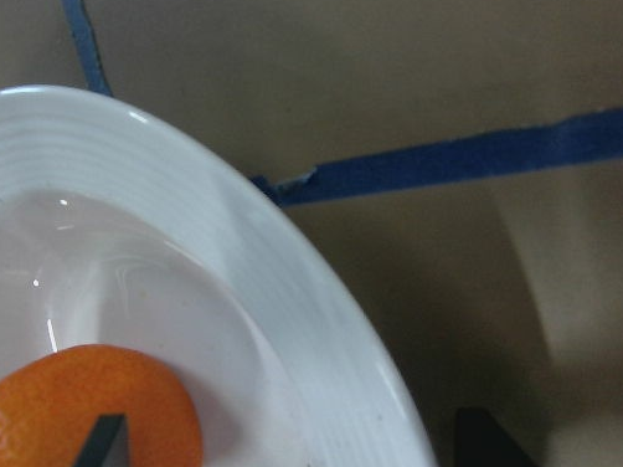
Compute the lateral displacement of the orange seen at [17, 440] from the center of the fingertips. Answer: 0.074 metres to the left.
